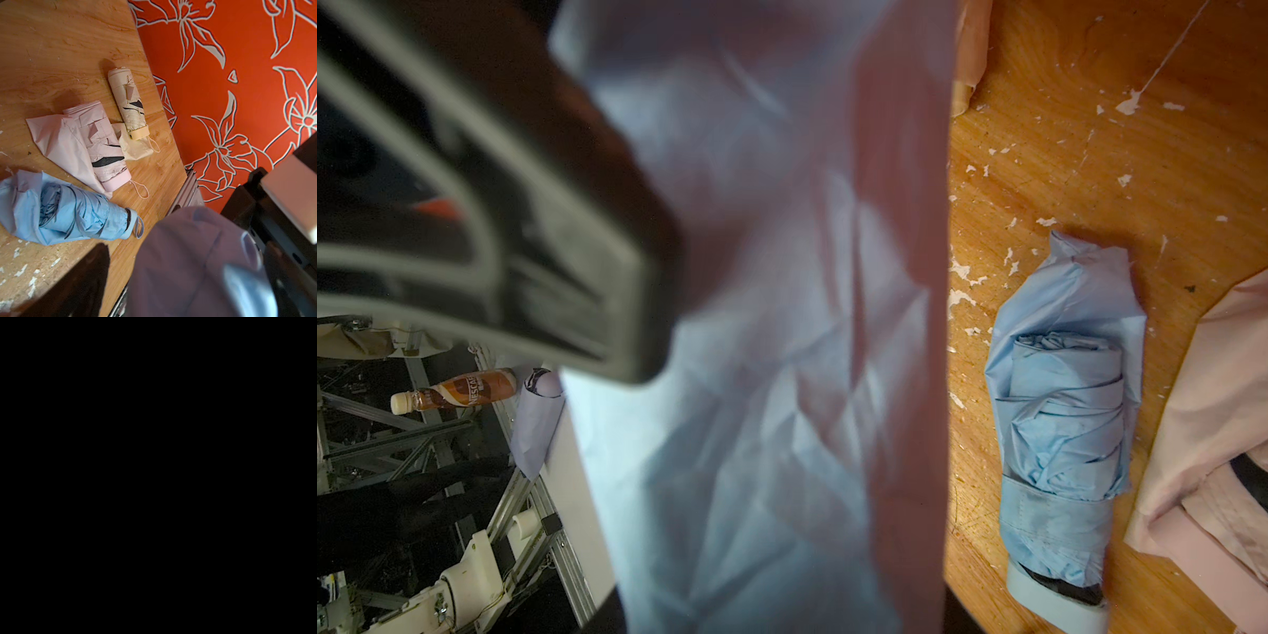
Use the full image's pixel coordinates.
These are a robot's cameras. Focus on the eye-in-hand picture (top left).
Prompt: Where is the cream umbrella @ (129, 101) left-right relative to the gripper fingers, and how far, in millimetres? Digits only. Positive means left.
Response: 132

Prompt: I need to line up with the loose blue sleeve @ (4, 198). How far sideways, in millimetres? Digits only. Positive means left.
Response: 201

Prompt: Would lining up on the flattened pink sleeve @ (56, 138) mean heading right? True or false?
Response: False

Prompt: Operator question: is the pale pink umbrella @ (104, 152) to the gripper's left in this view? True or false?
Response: True

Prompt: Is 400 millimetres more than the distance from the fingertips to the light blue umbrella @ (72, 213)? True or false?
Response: True

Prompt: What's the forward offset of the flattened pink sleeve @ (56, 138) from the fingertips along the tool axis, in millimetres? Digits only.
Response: 181

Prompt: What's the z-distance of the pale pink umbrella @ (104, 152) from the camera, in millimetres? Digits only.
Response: 334

